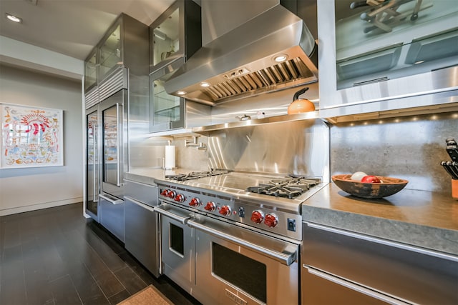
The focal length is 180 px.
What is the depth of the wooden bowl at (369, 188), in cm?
86.2
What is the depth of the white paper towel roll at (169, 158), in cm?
240.2
